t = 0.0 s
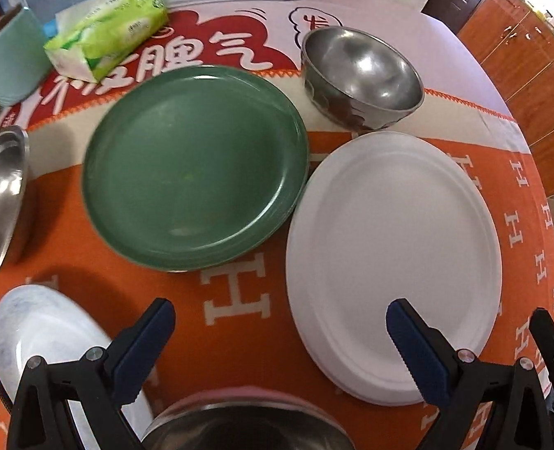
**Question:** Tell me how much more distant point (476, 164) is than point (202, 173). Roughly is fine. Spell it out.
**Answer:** Six centimetres

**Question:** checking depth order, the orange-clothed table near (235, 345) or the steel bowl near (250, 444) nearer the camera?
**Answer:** The steel bowl

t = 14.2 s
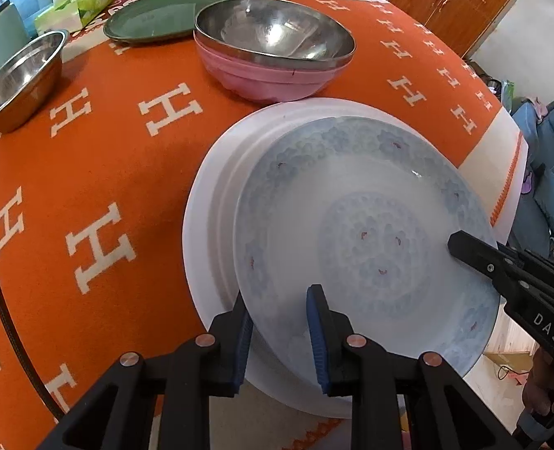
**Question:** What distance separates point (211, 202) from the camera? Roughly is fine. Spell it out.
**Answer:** Fourteen centimetres

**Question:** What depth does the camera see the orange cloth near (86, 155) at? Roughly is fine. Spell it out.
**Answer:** Fifteen centimetres

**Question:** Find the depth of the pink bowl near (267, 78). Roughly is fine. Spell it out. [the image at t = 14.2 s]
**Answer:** Fourteen centimetres

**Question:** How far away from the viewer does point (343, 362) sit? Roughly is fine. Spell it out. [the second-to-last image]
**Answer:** Fifteen centimetres

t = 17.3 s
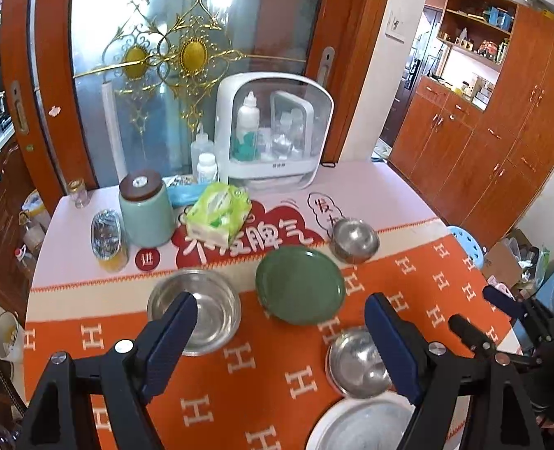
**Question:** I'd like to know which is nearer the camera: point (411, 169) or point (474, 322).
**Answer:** Point (474, 322)

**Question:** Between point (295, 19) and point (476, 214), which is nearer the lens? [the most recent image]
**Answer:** Point (295, 19)

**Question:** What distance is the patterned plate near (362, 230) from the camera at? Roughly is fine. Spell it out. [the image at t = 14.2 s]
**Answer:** Fifteen centimetres

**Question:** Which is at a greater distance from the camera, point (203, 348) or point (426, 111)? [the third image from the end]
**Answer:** Point (426, 111)

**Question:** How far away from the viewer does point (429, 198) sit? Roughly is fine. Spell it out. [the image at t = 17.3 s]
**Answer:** One hundred ninety-eight centimetres

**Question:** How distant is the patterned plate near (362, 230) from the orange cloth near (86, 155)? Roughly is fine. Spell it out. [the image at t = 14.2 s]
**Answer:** Twenty-one centimetres

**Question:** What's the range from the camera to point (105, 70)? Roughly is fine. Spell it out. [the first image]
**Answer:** Nineteen centimetres

